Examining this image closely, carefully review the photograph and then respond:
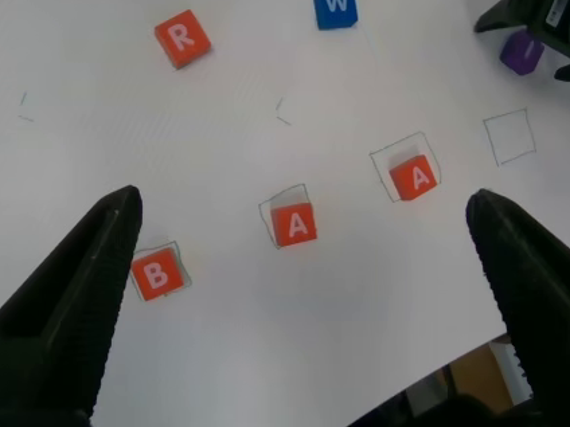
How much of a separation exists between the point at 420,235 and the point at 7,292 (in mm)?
330

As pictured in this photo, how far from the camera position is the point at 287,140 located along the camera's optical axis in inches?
13.83

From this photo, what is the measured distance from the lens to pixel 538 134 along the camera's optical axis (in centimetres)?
43.2

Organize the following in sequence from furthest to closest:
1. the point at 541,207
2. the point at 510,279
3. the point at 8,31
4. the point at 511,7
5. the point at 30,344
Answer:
the point at 541,207 → the point at 511,7 → the point at 8,31 → the point at 510,279 → the point at 30,344

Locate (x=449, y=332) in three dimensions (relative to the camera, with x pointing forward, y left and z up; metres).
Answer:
(0.402, -0.151, -0.109)

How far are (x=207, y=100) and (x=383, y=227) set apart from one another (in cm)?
18.2

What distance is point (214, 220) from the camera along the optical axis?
334 mm

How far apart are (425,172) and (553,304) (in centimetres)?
29.8

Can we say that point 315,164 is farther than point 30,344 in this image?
Yes

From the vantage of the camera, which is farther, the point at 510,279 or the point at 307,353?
the point at 307,353

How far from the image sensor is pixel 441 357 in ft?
1.310

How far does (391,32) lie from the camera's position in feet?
1.245

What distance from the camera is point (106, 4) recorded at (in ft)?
1.008

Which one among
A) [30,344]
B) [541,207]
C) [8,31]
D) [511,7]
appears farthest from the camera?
[541,207]

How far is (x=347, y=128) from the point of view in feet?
1.206

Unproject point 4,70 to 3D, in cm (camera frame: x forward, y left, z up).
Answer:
(28.8, 19.2, 9.8)

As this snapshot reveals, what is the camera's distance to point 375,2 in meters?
0.374

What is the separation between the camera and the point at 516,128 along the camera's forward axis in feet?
1.389

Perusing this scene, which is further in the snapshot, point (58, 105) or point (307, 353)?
point (307, 353)

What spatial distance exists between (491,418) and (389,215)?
28.3 cm

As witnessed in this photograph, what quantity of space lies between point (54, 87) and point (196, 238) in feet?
0.481

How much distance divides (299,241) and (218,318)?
0.087 meters

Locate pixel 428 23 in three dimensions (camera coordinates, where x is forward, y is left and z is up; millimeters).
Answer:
(391, -127, 169)
